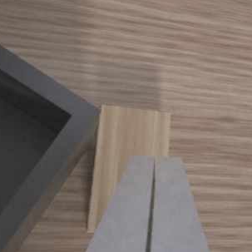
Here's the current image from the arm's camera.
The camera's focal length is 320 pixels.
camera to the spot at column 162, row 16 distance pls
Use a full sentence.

The spot at column 162, row 16 lies at roughly 20.3 cm from the camera.

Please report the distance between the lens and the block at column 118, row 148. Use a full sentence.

The block at column 118, row 148 lies at roughly 16.4 cm from the camera.

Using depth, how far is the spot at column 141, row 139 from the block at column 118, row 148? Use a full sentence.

distance from the spot at column 141, row 139 to the block at column 118, row 148 is roughly 1.2 cm

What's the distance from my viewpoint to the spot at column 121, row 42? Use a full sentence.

The spot at column 121, row 42 sits 19.6 cm from the camera.

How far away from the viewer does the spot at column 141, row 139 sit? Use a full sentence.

The spot at column 141, row 139 has a depth from the camera of 16.6 cm.

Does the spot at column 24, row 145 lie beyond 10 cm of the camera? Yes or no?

yes

